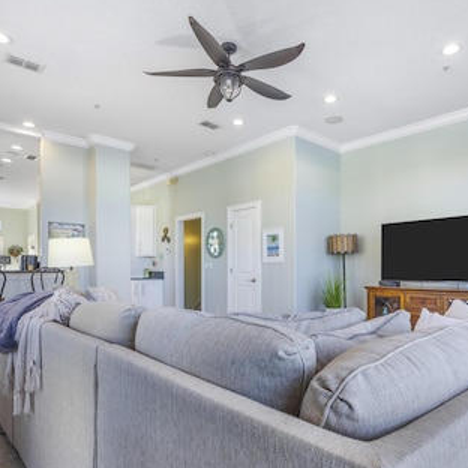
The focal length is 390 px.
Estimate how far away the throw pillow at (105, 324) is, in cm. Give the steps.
Opposite edges: (71, 313), (136, 328)
True size ≈ 23.0 cm
Size in pixels = √((136 - 71)² + (328 - 313)²) = 67 px
Distance from the camera = focal length · true size / size in pixels = 390 · 23.0 / 67 = 133.9 cm
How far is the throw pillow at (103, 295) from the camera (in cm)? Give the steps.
Opposite edges: (83, 293), (117, 296)
True size ≈ 21.6 cm
Size in pixels = √((117 - 83)² + (296 - 293)²) = 34 px
Distance from the camera = focal length · true size / size in pixels = 390 · 21.6 / 34 = 247.8 cm
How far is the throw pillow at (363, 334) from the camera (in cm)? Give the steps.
Opposite edges: (316, 352), (411, 325)
True size ≈ 28.1 cm
Size in pixels = √((411 - 316)² + (352 - 325)²) = 99 px
Distance from the camera = focal length · true size / size in pixels = 390 · 28.1 / 99 = 110.7 cm
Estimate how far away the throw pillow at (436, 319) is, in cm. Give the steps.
Opposite edges: (416, 320), (465, 320)
True size ≈ 20.6 cm
Size in pixels = 465 - 416 = 49 px
Distance from the camera = focal length · true size / size in pixels = 390 · 20.6 / 49 = 164.0 cm
